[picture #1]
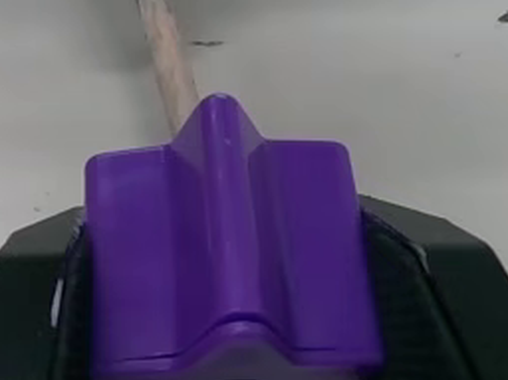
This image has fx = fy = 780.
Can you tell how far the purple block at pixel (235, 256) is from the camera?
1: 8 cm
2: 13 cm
1: 8 cm
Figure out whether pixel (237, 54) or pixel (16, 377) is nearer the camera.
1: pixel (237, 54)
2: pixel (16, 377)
2: pixel (16, 377)
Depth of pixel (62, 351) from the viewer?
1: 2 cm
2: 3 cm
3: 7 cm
3: 7 cm
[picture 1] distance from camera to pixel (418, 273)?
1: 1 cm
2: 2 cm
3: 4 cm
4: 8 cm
4: 8 cm
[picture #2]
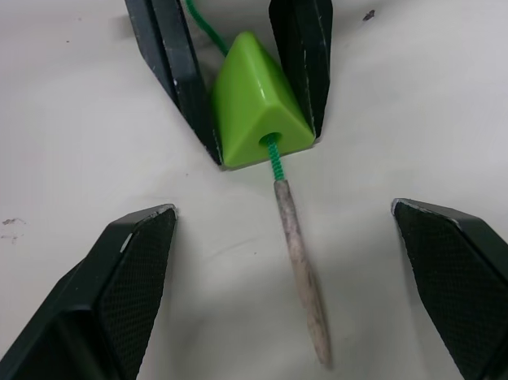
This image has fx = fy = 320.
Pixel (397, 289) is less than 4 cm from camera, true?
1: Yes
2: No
2: No
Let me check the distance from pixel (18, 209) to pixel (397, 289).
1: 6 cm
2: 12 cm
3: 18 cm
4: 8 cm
2: 12 cm
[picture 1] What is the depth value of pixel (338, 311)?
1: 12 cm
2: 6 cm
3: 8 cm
3: 8 cm
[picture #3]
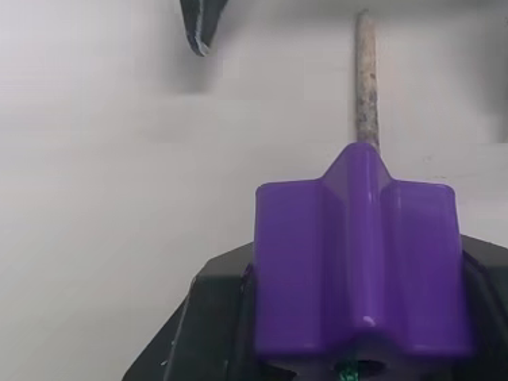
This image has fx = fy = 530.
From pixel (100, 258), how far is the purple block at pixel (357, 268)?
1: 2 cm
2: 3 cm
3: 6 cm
3: 6 cm
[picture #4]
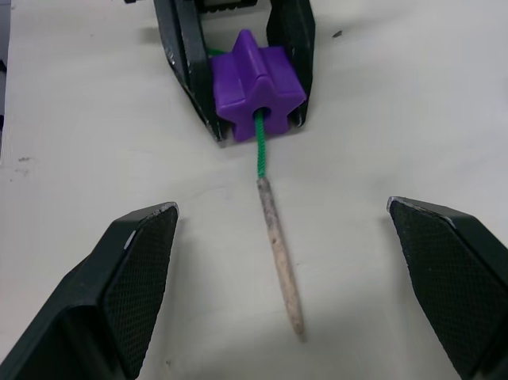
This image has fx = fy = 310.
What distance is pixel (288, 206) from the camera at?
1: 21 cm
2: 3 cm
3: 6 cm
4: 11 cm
4: 11 cm
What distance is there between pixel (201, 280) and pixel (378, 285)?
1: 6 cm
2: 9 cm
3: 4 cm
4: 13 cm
1: 6 cm
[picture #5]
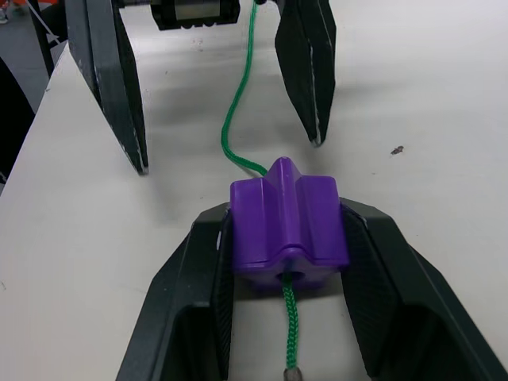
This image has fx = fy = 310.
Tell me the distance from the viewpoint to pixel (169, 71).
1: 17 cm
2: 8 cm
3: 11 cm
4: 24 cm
1: 17 cm
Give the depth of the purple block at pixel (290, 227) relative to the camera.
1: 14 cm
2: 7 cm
2: 7 cm
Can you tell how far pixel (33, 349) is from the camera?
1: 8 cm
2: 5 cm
1: 8 cm
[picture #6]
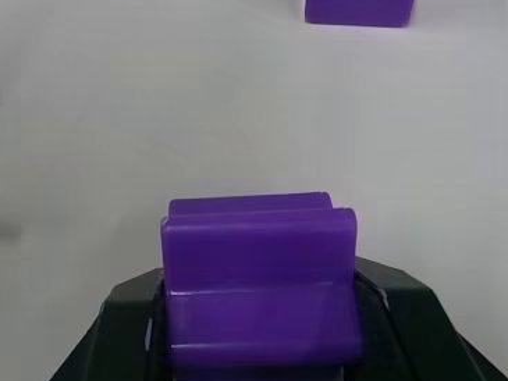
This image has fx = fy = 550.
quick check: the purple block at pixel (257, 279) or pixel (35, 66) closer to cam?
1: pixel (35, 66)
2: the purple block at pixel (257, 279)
2: the purple block at pixel (257, 279)
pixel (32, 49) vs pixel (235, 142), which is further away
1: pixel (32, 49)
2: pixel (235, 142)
1: pixel (32, 49)
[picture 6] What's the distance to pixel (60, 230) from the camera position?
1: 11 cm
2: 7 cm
1: 11 cm
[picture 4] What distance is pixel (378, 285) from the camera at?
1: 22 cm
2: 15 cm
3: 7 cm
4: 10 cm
4: 10 cm
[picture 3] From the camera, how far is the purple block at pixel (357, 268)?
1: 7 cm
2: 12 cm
1: 7 cm
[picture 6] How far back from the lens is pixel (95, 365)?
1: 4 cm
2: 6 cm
2: 6 cm
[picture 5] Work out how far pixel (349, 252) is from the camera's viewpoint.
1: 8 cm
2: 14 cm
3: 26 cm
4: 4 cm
1: 8 cm
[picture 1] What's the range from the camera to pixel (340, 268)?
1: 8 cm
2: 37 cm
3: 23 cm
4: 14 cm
1: 8 cm
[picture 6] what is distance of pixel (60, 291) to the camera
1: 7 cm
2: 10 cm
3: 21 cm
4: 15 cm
2: 10 cm
